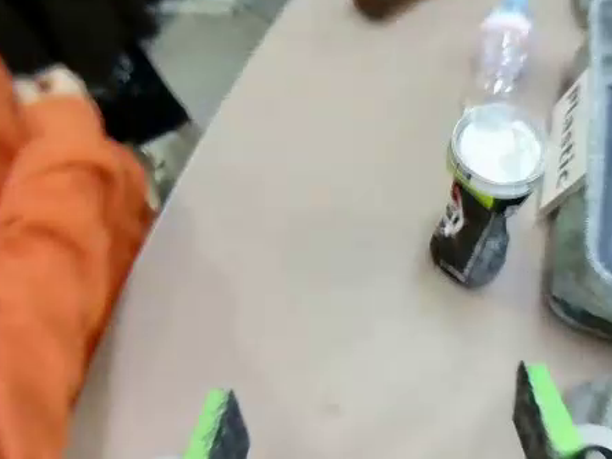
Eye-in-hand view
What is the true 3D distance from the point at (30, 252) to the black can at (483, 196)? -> 265 mm.
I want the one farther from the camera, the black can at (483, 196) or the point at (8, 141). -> The point at (8, 141).
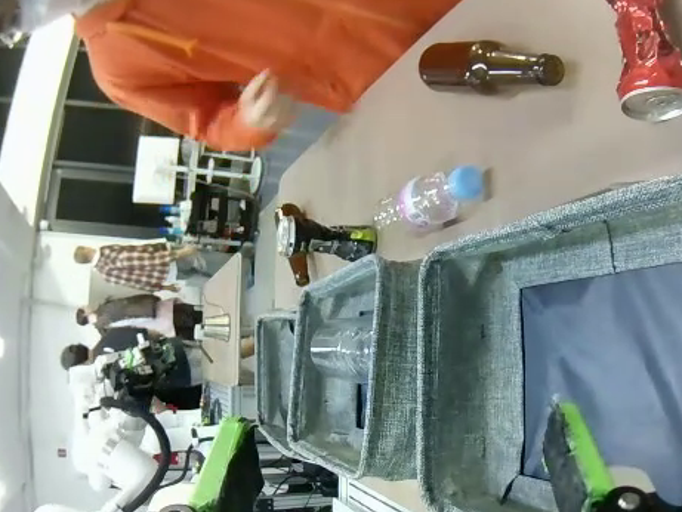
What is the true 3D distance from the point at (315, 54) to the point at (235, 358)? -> 1632 mm.
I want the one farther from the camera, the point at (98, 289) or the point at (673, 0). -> The point at (98, 289).
